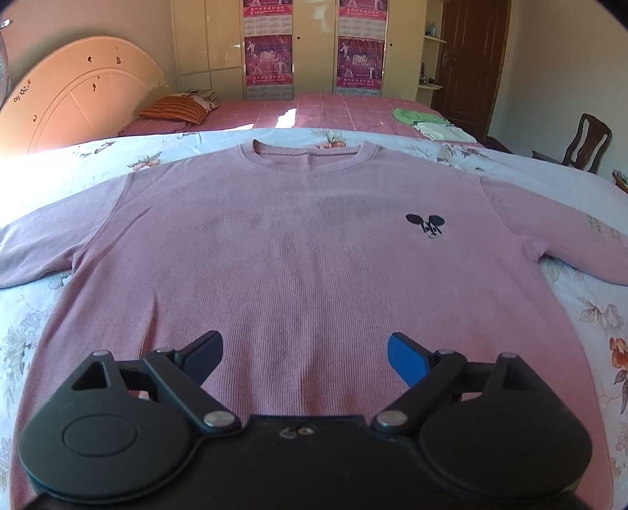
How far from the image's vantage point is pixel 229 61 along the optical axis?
1.91 m

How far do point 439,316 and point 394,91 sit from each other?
8.392 ft

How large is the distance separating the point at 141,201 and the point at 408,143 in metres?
0.42

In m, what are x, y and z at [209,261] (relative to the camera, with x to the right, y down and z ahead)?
(-0.086, -0.006, 0.247)

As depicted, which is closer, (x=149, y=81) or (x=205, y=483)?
(x=205, y=483)

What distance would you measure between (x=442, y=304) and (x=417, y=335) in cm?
4.0

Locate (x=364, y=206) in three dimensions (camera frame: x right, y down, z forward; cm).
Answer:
(6.2, -6.5, 30.6)

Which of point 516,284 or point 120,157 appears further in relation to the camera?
point 120,157

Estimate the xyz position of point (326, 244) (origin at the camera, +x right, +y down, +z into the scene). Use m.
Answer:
(0.017, -0.020, 0.263)

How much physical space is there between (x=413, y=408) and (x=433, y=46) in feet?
10.57

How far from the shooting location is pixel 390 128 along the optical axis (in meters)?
1.22

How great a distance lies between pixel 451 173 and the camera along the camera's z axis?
37.3 centimetres

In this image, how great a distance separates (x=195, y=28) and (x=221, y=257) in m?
2.52

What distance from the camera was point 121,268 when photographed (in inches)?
9.45

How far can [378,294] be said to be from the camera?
0.22 meters

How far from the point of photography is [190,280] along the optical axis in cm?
23.3

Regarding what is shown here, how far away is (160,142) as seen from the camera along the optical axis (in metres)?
0.45

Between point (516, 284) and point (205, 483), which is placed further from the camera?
point (516, 284)

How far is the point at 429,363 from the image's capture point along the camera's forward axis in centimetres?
9.5

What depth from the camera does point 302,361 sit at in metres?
0.18

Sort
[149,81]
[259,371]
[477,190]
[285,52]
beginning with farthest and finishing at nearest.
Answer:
[285,52], [149,81], [477,190], [259,371]

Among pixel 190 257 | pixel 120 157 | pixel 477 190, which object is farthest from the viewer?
pixel 120 157

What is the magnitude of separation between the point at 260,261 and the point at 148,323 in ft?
0.35
